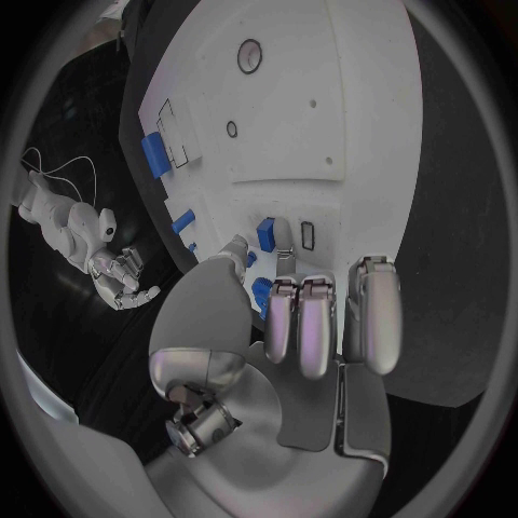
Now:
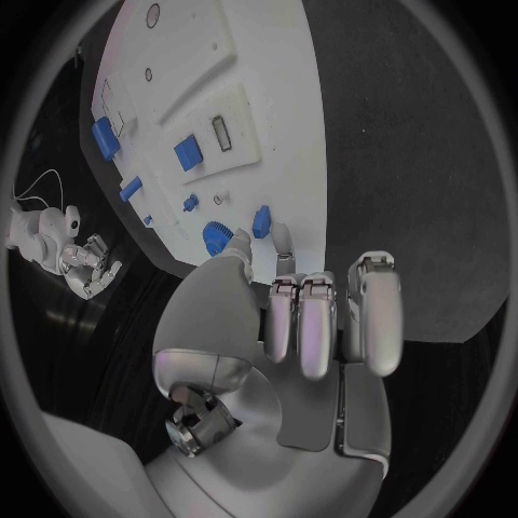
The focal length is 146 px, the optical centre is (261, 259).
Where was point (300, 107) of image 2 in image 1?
[380, 248]
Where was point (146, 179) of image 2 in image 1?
[199, 214]
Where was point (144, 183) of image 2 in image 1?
[196, 218]
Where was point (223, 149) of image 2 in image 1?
[304, 246]
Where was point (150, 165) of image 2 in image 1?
[207, 205]
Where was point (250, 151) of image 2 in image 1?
[329, 261]
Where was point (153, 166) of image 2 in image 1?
[212, 208]
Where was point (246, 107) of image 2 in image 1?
[338, 228]
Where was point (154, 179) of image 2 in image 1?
[210, 219]
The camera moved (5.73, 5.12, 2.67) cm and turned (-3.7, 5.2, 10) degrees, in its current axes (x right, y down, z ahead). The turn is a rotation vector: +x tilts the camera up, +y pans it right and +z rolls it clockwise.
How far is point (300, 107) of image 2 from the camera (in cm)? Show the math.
Same point in image 1: (380, 248)
Lens distortion: too large to triangulate
Depth ≈ 7.5 cm
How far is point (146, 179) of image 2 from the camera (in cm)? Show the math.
Same point in image 1: (199, 214)
Lens distortion: too large to triangulate
Depth ≈ 17.0 cm
